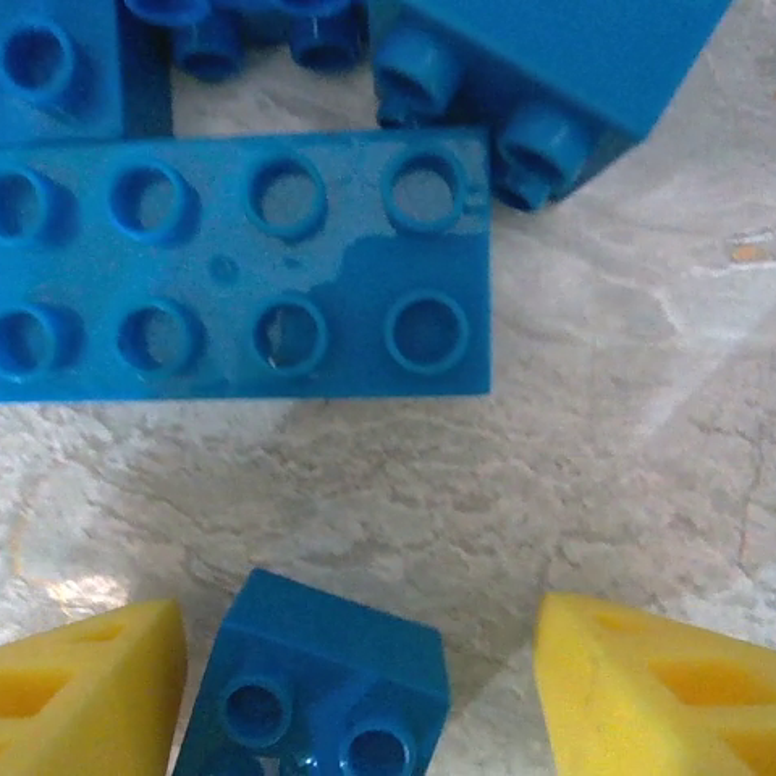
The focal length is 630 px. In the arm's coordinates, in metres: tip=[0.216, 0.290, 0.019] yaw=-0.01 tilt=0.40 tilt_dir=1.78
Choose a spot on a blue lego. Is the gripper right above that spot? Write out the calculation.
Blue lego: at (324, 686)
Where the gripper would land: (360, 627)
Offset right in the picture ≈ -0.003 m
Offset up in the picture ≈ -0.001 m
Picture right, in the arm's axes = (cos(yaw), sin(yaw)) = (cos(-0.01), sin(-0.01)) = (1.000, -0.010)
Picture up, in the arm's axes = (-sin(yaw), cos(yaw)) = (0.010, 1.000)
Move = offset right × picture right + offset up × picture up = -0.003 × (1.000, -0.010) + (-0.001) × (0.010, 1.000) = (-0.003, -0.001) m
Goal = tip + move = (0.216, 0.290) + (-0.003, -0.001) = (0.213, 0.289) m
Distance to move = √((-0.003)² + (-0.001)²) = 0.003 m
Lined up (within 0.02 m)? 0.003 < 0.02, so yes
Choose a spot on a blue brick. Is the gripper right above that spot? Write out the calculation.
Blue brick: at (298, 265)
Where the gripper would land: (360, 627)
Offset right in the picture ≈ -0.006 m
Offset up in the picture ≈ 0.051 m
Picture right, in the arm's axes = (cos(yaw), sin(yaw)) = (cos(-0.01), sin(-0.01)) = (1.000, -0.010)
Picture up, in the arm's axes = (-sin(yaw), cos(yaw)) = (0.010, 1.000)
Move = offset right × picture right + offset up × picture up = -0.006 × (1.000, -0.010) + 0.051 × (0.010, 1.000) = (-0.005, 0.051) m
Goal = tip + move = (0.216, 0.290) + (-0.005, 0.051) = (0.211, 0.341) m
Distance to move = √((-0.005)² + 0.051²) = 0.051 m
Lined up (within 0.02 m)? 0.051 ≥ 0.02, so no
